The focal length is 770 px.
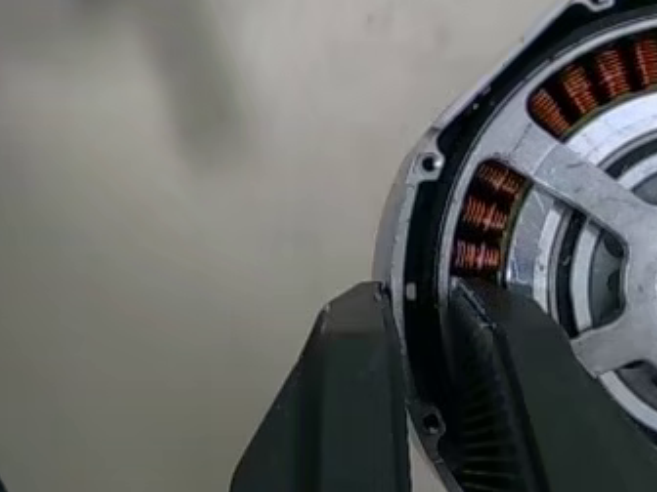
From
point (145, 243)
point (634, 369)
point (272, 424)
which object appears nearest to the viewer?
point (272, 424)

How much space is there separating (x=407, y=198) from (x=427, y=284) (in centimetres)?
1.2

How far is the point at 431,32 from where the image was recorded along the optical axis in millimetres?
156

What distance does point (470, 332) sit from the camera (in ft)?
0.277

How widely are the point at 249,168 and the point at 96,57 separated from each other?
45mm

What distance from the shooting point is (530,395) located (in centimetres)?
7.1

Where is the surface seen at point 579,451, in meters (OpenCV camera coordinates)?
(0.021, 0.017, 0.066)

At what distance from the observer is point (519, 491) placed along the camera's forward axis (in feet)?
0.217

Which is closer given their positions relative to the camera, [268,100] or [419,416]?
[419,416]

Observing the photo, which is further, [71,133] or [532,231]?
[71,133]

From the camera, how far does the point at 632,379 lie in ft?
0.326

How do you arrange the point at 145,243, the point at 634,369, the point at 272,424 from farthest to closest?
1. the point at 145,243
2. the point at 634,369
3. the point at 272,424

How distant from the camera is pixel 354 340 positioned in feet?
0.253

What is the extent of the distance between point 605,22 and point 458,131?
0.024m

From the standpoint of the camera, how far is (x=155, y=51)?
16.6cm

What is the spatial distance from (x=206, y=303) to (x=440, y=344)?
0.212 ft

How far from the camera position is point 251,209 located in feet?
0.511

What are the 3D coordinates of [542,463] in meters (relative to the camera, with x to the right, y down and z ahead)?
(0.018, 0.018, 0.065)

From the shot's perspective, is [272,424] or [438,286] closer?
[272,424]

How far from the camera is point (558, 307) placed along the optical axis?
10.2 cm

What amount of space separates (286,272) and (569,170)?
66 mm

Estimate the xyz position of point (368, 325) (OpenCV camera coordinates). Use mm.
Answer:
(4, 8, 80)
